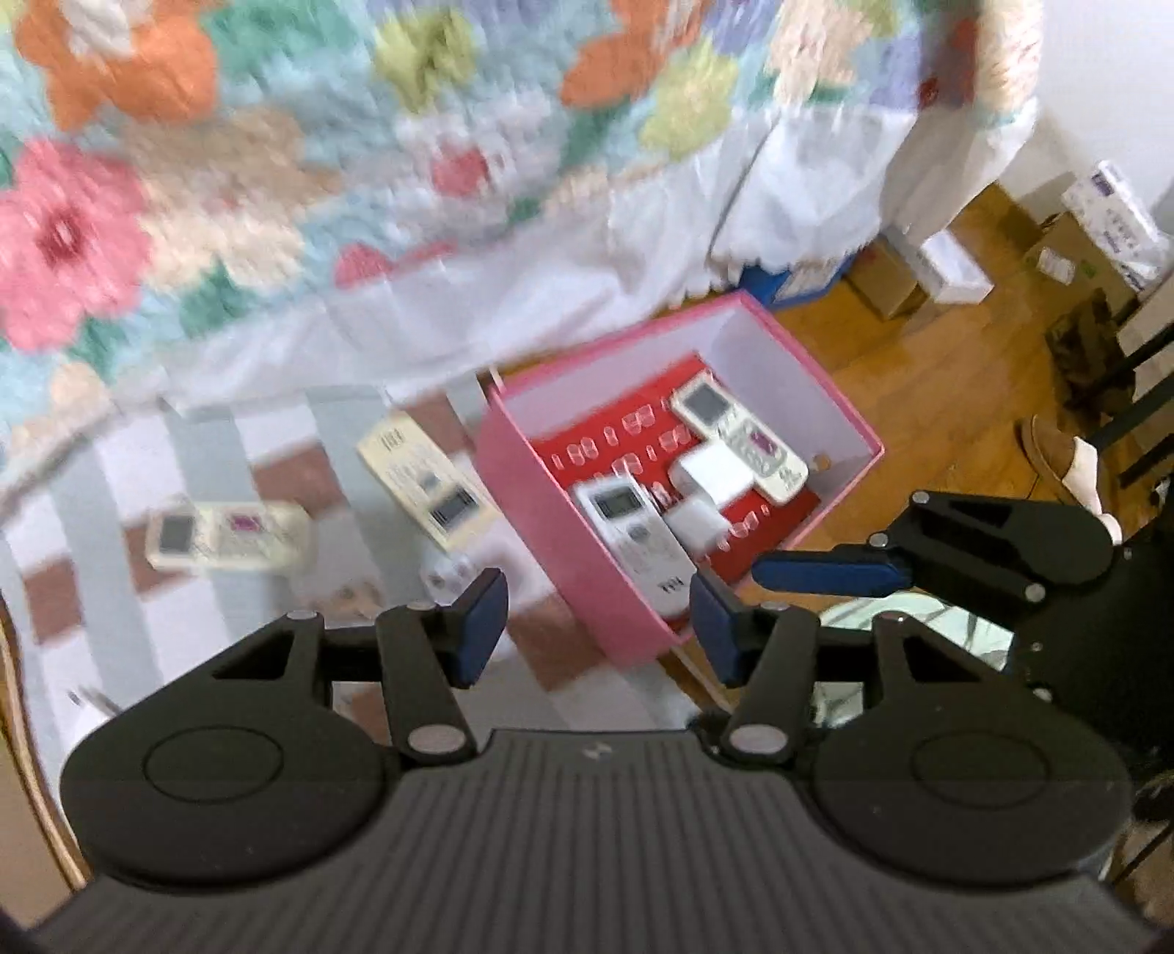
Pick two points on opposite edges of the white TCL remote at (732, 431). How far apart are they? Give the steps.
True size: about 14.7 cm
Edges: (684, 385), (797, 492)
Size in pixels = sqrt((797 - 684)^2 + (492 - 385)^2) = 156 px
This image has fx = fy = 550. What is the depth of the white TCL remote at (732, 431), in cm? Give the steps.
Distance = focal length * true size / size in pixels = 550 * 14.7 / 156 = 51.8 cm
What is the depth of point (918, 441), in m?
0.648
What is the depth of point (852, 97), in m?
0.449
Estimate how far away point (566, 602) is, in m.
0.414
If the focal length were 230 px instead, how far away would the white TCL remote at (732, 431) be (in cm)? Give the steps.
Distance = focal length * true size / size in pixels = 230 * 14.7 / 156 = 21.7 cm
